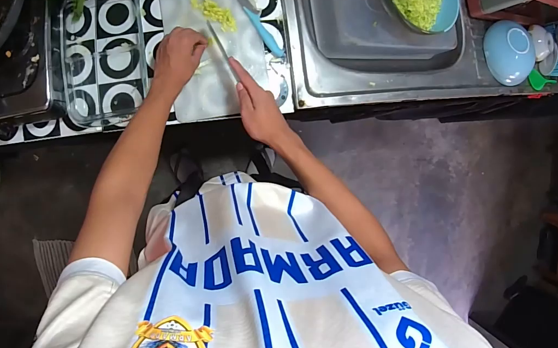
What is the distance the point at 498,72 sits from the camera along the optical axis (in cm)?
80.3

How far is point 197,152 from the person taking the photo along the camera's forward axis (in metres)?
1.45

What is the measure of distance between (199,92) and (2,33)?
1.311 feet

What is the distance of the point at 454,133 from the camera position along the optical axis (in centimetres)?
172.1

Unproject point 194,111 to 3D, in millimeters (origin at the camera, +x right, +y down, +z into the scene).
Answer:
(-169, -125, 651)

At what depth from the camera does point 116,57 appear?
0.59 meters

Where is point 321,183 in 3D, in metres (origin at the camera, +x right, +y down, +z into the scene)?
(0.065, 0.015, 0.517)

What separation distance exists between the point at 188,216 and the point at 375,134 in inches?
52.66

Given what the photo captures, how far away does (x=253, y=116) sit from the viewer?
1.835 feet

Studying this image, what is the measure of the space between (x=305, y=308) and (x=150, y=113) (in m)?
0.36

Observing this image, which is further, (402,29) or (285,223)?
(402,29)

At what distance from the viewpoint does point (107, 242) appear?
0.32 metres

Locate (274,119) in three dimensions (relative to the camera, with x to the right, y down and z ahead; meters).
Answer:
(-0.008, -0.092, 0.563)

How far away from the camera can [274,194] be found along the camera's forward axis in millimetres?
505

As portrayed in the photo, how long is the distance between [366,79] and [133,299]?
2.113 feet

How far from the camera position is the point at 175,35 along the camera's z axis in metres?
0.56

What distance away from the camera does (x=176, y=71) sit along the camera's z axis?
54.6 centimetres

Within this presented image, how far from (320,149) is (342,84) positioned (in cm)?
93.5

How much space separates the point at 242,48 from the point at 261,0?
0.12m

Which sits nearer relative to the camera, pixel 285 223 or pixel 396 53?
pixel 285 223
